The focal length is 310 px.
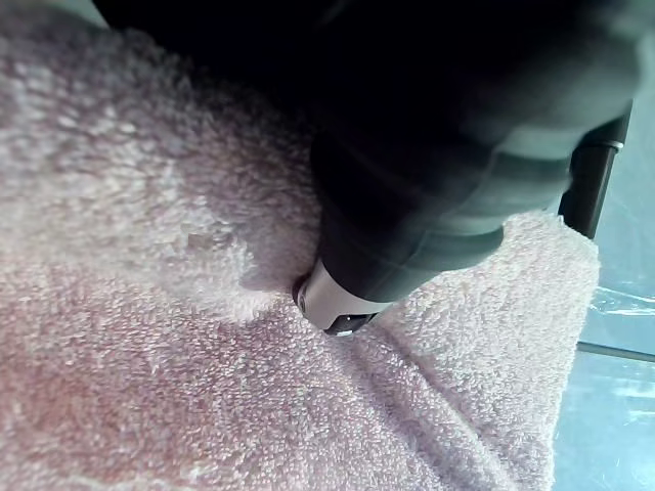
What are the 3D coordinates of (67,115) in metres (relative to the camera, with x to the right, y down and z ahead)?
(-0.073, -0.038, 0.084)

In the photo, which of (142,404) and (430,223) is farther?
(142,404)

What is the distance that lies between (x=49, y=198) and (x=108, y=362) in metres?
0.054

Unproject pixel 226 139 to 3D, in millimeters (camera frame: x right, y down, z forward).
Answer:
(-33, -36, 95)

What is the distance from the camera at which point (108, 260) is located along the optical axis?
10.2 cm

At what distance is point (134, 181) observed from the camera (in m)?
0.092

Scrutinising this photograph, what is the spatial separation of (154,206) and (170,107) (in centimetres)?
2.9

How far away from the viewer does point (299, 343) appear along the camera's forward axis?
11.2 centimetres

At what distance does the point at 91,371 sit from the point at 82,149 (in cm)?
7.1

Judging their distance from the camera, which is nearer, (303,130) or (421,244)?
(421,244)

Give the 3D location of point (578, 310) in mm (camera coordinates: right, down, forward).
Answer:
(90, 20, 116)

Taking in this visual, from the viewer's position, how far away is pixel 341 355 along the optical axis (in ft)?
0.370

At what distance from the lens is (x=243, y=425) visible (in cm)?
10.7

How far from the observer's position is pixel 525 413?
4.47 inches

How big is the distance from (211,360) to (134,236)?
47 millimetres

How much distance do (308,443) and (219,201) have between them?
0.089 metres

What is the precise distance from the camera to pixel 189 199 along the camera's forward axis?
9.8cm

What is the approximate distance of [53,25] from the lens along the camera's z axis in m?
0.077

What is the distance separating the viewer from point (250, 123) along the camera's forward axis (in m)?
0.095

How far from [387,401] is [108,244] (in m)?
0.108

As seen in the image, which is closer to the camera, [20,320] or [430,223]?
[430,223]
